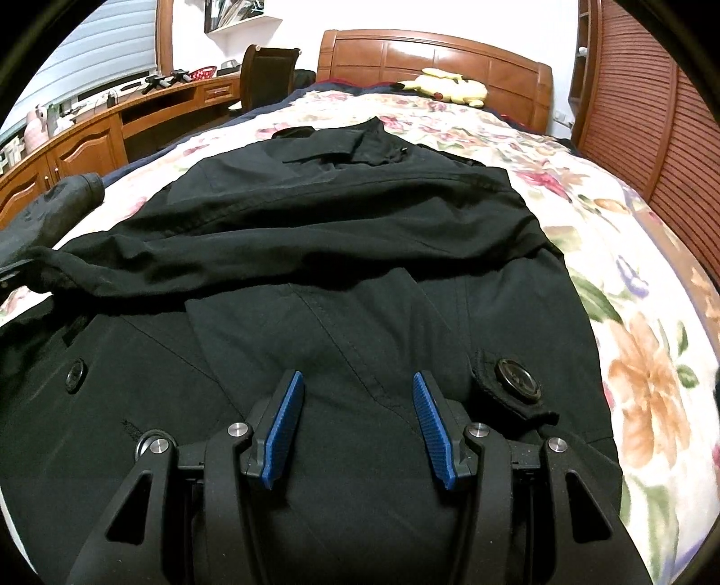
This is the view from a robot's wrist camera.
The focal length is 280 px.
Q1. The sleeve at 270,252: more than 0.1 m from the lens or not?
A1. Yes.

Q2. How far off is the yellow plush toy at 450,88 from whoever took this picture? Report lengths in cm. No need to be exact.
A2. 107 cm.

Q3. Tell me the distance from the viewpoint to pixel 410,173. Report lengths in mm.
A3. 224 mm.

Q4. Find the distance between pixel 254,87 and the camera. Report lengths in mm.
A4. 908 mm.

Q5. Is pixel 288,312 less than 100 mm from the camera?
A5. No.

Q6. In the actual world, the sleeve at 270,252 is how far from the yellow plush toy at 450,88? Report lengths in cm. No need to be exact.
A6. 150 cm.

